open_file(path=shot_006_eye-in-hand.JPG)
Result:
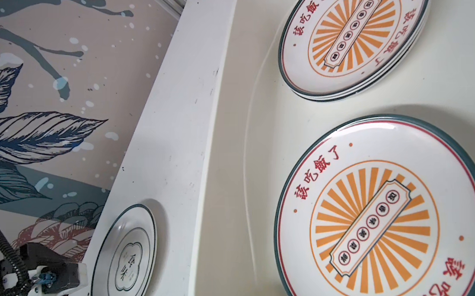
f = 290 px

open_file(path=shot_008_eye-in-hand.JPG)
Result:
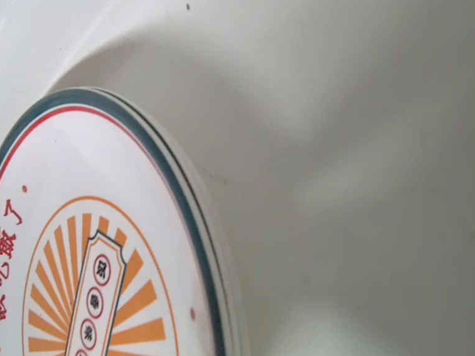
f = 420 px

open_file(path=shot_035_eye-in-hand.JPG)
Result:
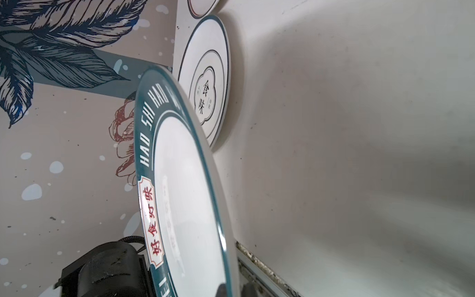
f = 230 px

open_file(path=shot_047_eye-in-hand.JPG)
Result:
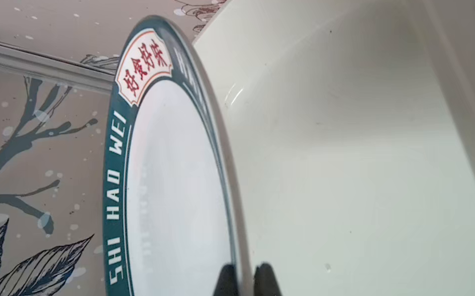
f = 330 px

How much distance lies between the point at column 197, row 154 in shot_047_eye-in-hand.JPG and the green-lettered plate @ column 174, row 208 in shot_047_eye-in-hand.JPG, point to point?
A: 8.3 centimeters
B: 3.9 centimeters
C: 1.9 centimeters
B
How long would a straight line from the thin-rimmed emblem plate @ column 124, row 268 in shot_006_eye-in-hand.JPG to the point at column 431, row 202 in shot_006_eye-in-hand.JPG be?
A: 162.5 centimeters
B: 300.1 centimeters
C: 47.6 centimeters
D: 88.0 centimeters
C
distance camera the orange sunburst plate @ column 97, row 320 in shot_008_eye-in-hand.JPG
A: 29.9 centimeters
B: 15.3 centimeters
B
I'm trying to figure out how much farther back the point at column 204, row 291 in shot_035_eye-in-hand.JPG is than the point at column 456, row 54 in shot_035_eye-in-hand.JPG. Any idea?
2.5 centimeters
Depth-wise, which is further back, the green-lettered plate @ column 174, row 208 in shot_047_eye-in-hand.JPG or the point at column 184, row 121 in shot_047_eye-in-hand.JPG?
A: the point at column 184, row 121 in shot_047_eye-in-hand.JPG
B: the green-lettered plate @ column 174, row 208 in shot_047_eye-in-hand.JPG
B
